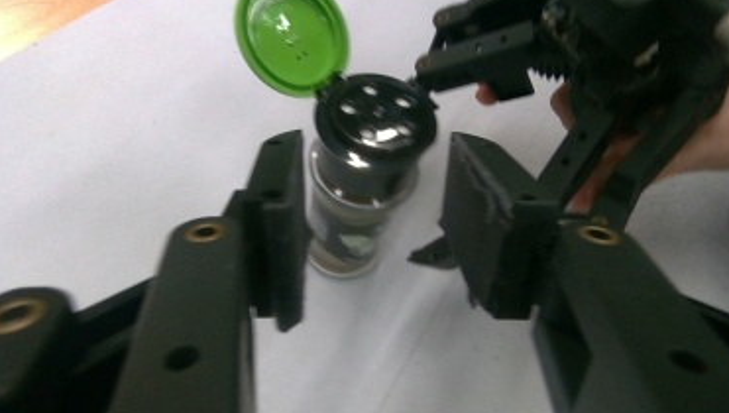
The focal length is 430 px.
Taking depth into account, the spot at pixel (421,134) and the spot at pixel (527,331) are 0.137 m apart.
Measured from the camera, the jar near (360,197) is 0.152 m away.
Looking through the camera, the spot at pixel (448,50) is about 0.183 m away.
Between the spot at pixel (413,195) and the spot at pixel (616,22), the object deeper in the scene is the spot at pixel (413,195).
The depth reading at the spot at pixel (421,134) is 0.138 m.
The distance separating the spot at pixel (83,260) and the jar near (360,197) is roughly 0.147 m.
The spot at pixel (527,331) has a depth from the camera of 0.221 m.
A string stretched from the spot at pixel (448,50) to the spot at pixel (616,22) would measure 0.081 m.
